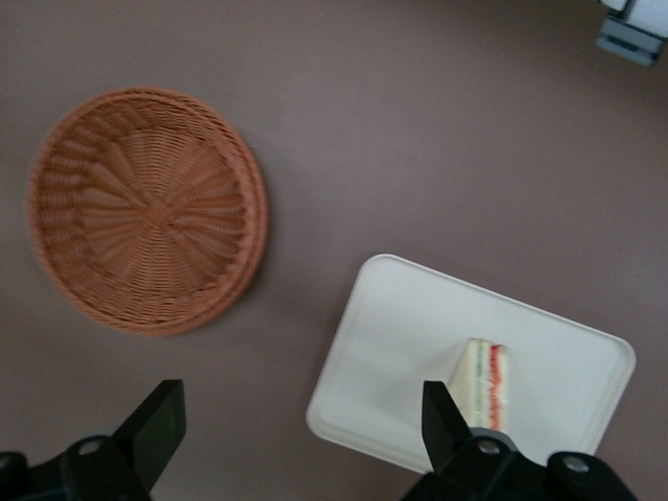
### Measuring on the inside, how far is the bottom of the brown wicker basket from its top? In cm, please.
approximately 4.2 centimetres

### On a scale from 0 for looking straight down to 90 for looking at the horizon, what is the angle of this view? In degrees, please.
approximately 5°

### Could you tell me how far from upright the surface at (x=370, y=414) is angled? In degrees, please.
approximately 89°

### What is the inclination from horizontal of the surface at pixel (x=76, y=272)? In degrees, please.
approximately 54°

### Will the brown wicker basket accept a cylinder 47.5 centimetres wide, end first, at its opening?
nope

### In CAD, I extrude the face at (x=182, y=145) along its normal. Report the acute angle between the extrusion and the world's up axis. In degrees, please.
approximately 4°

